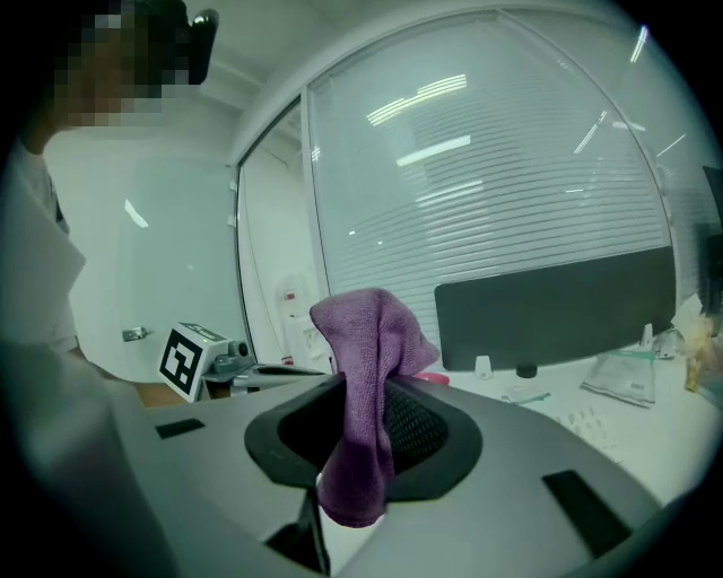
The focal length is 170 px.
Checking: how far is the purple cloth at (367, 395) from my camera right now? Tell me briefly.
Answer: Estimated at 8.7 cm.
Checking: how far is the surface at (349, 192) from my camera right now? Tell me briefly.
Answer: Estimated at 58.7 cm.
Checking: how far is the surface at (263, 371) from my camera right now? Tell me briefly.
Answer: Estimated at 18.5 cm.
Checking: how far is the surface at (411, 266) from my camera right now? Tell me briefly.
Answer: Estimated at 50.4 cm.
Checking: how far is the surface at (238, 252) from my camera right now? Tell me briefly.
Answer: Estimated at 113.6 cm.
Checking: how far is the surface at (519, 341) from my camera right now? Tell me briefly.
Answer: Estimated at 31.7 cm.
